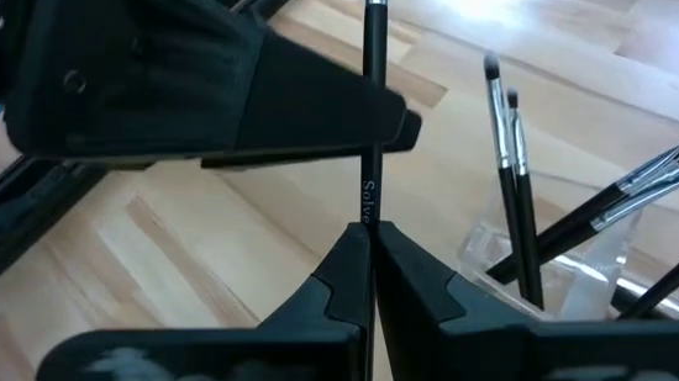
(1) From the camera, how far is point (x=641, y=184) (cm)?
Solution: Around 16.1 cm
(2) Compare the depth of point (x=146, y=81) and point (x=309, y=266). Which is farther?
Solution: Point (x=309, y=266)
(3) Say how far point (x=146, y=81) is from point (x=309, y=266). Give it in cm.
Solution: Around 19.9 cm
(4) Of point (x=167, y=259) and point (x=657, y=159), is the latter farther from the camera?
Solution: No
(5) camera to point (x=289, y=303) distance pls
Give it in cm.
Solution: Around 6.4 cm
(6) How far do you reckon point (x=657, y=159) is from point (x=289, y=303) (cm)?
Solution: Around 16.5 cm
